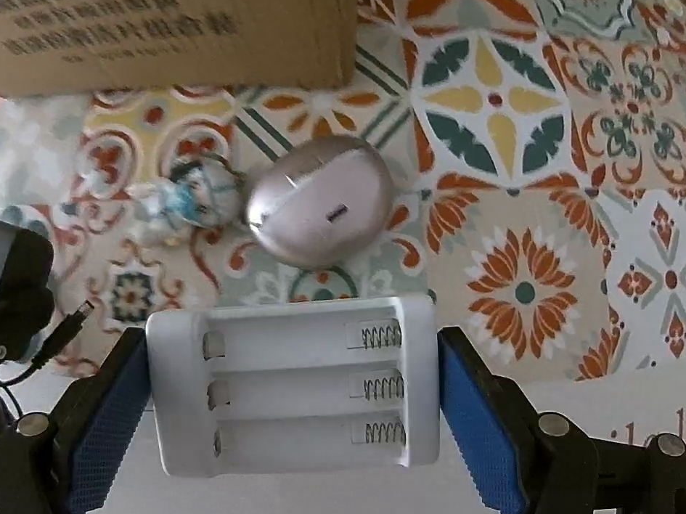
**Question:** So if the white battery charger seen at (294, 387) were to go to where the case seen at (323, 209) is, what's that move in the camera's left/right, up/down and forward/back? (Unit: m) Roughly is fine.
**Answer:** right by 0.01 m, then up by 0.05 m, then forward by 0.06 m

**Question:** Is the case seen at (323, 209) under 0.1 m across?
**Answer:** yes

